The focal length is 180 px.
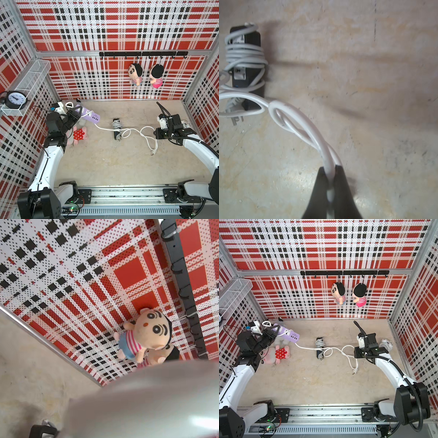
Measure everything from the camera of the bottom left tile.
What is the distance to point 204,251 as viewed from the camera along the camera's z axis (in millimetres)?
480

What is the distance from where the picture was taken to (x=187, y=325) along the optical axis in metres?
0.669

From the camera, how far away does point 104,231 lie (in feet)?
1.379

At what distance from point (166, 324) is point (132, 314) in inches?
4.88

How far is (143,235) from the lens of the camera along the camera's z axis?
0.438 metres

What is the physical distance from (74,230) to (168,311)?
1.242 ft

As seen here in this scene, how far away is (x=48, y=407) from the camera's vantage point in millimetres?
476

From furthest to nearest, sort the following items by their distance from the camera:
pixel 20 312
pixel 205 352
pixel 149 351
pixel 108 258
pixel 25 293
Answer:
pixel 205 352, pixel 149 351, pixel 20 312, pixel 25 293, pixel 108 258

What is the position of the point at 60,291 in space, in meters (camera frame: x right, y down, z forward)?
(-0.146, -0.100, 0.522)

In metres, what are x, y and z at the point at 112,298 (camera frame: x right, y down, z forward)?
(0.008, -0.086, 0.558)

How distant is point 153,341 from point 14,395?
1.279 feet

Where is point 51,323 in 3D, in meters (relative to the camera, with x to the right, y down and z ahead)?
(-0.204, -0.015, 0.604)

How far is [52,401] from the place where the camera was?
50.0 centimetres

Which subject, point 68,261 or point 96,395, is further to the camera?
point 68,261

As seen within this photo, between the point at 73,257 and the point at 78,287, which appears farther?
the point at 78,287

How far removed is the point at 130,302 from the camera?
575mm

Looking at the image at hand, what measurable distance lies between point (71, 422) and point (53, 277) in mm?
471

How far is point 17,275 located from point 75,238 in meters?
0.188

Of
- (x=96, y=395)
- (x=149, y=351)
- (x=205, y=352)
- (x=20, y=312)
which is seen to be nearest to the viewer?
(x=96, y=395)

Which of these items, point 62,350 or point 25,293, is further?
point 62,350

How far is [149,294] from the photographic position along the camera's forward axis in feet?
1.842

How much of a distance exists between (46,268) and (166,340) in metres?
0.378

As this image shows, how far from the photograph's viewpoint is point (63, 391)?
0.564 metres
